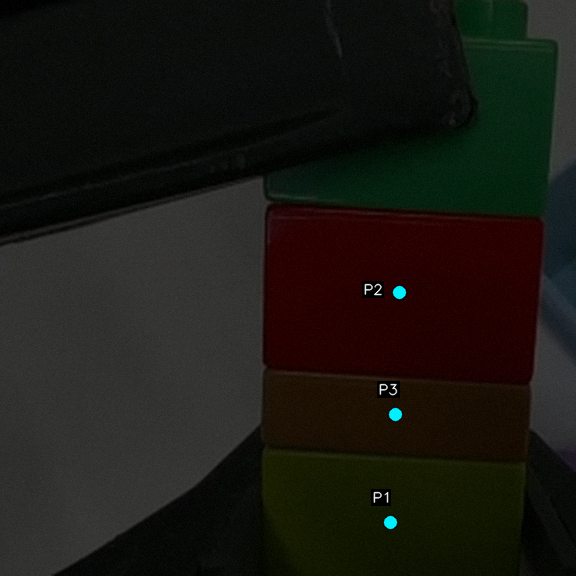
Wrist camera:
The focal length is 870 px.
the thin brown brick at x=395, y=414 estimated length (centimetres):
3.2
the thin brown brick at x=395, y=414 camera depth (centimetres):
10.6
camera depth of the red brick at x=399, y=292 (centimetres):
10.2
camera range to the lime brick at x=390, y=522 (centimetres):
10.8
